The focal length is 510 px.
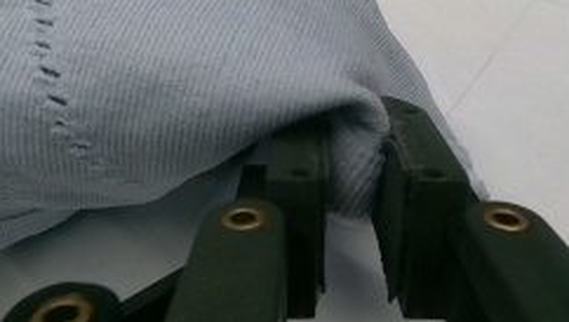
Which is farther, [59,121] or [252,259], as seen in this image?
[59,121]

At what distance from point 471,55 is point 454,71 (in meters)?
0.015

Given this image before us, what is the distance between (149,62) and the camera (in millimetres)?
95

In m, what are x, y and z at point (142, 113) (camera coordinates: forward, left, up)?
(0.096, 0.026, 0.009)

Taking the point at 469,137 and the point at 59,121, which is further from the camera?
the point at 469,137

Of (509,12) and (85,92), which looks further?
(509,12)

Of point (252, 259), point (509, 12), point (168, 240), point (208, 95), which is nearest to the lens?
point (252, 259)

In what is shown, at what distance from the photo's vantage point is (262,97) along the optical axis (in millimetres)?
93

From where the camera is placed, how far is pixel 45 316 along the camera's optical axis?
60mm

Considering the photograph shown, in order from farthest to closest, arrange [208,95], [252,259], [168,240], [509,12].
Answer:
[509,12] → [168,240] → [208,95] → [252,259]

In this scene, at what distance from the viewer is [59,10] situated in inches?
3.90

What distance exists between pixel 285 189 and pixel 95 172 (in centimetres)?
4.4

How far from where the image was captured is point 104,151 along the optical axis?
99 millimetres

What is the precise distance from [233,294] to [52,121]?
56 millimetres

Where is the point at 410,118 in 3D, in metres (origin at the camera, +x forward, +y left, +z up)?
(0.100, -0.025, 0.008)

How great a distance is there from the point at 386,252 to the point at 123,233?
0.116 metres

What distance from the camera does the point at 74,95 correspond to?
95 mm

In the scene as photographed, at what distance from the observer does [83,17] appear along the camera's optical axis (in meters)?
0.098

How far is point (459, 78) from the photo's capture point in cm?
21.8

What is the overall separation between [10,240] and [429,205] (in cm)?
12.2

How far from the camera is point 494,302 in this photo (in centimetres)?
6.2

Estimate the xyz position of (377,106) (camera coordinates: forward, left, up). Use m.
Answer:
(0.096, -0.018, 0.010)

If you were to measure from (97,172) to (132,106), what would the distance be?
0.63 inches
